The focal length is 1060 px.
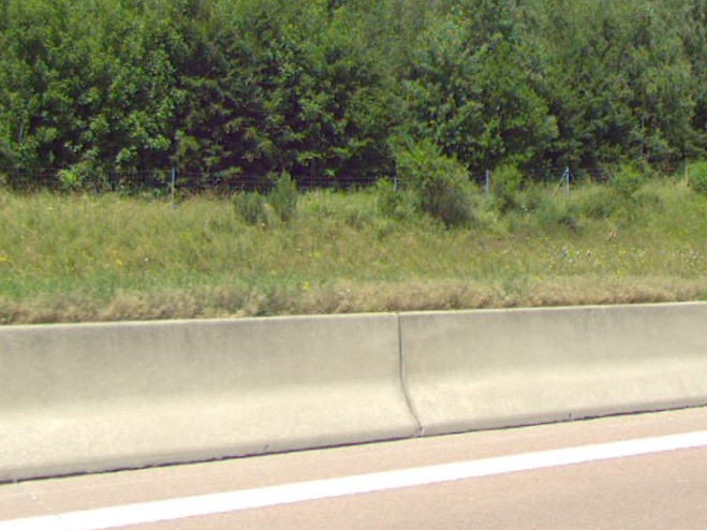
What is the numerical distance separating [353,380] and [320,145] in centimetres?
3825

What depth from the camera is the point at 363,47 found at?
179ft

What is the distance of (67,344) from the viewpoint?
6.13 m

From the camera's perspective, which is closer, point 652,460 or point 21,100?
point 652,460

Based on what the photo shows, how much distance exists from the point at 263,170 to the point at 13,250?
1506 cm

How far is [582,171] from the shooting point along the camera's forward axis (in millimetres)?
56438

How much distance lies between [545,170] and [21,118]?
27.5 meters

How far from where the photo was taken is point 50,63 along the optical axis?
124 ft

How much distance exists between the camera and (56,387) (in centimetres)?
614

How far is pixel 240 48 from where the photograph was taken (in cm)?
4213

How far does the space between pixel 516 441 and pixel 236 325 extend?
1999 mm

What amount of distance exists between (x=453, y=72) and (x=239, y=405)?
4285cm

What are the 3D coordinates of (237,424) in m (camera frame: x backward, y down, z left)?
(-6.69, 0.96, 0.74)

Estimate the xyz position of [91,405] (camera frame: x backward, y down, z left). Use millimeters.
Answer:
(-6216, 795, 1559)

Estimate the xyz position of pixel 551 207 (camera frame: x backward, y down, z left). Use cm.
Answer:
(-4279, -221, -786)

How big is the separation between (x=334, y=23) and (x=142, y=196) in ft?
56.6

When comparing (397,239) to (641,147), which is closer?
(397,239)

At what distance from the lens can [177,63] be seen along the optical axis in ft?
137

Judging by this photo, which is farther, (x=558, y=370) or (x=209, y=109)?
(x=209, y=109)

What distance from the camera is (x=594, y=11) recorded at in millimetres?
58669

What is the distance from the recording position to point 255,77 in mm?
44711

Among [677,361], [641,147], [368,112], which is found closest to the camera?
[677,361]

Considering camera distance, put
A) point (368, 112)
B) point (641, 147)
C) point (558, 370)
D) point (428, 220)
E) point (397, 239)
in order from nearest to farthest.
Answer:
point (558, 370) < point (397, 239) < point (428, 220) < point (368, 112) < point (641, 147)
